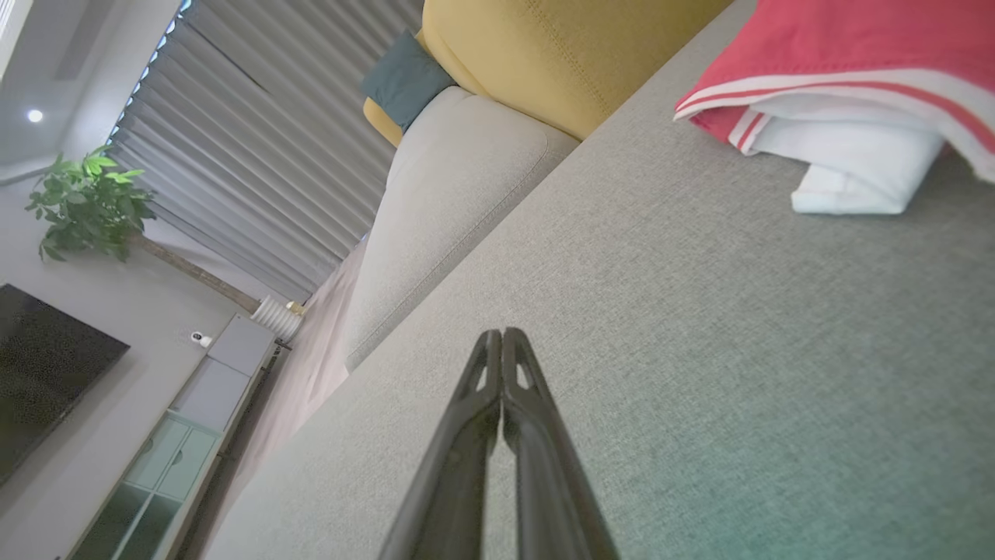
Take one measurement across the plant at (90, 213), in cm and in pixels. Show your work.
Actual span ≈ 65.7 cm
Opposite edges: (79, 161), (99, 253)
Span in the image = √((99 - 79)² + (253 - 161)²) = 94 px
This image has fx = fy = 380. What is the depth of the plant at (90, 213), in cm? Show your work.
Depth = focal length · actual span / span in the image = 380 · 65.7 / 94 = 265.6 cm
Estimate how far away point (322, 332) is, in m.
2.62
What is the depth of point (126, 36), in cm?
271.7
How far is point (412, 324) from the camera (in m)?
0.40
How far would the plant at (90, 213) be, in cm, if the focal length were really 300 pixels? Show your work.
Depth = focal length · actual span / span in the image = 300 · 65.7 / 94 = 209.7 cm
